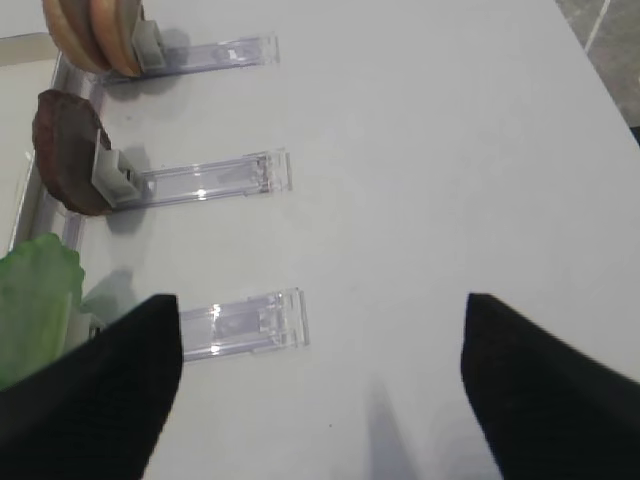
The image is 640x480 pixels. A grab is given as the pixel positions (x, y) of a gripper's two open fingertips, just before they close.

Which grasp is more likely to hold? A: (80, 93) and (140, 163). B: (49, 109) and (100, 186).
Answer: B

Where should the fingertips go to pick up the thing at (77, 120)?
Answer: [[29, 135], [113, 129]]

